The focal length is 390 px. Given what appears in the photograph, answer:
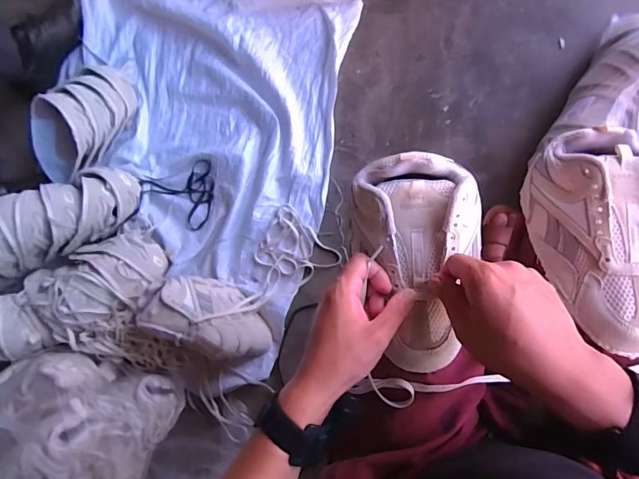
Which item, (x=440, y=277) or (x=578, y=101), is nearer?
(x=440, y=277)

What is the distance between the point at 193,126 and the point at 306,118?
0.864 feet

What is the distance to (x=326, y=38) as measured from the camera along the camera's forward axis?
34.60 inches

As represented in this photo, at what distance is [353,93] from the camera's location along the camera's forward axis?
2.843ft

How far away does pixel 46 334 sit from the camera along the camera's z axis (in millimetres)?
831

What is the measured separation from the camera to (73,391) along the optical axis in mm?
757

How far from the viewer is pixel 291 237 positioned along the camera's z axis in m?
0.881

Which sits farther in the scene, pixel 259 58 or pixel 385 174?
pixel 259 58

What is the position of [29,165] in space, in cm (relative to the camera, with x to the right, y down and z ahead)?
(-67.7, -17.4, 98.7)

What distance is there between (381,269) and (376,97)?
1.950 ft

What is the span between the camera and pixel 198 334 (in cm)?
78.2

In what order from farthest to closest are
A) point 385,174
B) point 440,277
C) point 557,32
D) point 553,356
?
point 557,32, point 385,174, point 440,277, point 553,356

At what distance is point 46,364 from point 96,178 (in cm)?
37.2

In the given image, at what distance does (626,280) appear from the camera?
1.083 feet

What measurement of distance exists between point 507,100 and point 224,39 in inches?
24.51

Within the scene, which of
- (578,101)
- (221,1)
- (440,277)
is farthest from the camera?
(221,1)

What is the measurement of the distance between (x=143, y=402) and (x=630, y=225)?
84.7cm

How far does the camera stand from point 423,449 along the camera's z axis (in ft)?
1.259

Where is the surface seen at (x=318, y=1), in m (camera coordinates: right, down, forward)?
(0.000, -0.524, 0.871)

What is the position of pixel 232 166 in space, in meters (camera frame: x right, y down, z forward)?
(-0.192, -0.164, 0.900)

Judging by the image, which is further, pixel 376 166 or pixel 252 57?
pixel 252 57

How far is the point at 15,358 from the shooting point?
83.5 centimetres

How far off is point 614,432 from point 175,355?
854 millimetres
